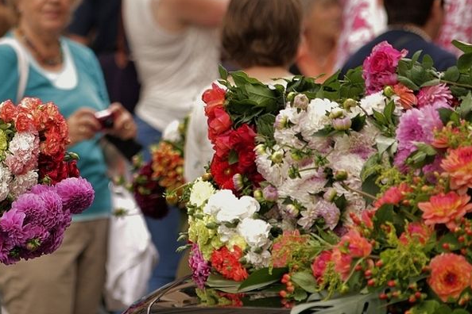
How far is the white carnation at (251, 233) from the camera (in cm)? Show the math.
Edge pixels: (236, 228), (270, 228)
Real size ≈ 9.7 cm
Apparent size = 270 - 236 = 34 px
Focal length ≈ 2460 px
Depth = focal length · real size / apparent size = 2460 · 9.7 / 34 = 701.8 cm
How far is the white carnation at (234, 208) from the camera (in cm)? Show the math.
Edge pixels: (207, 200), (253, 215)
Real size ≈ 13.9 cm
Apparent size = √((253 - 207)² + (215 - 200)²) = 48 px
Depth = focal length · real size / apparent size = 2460 · 13.9 / 48 = 712.4 cm
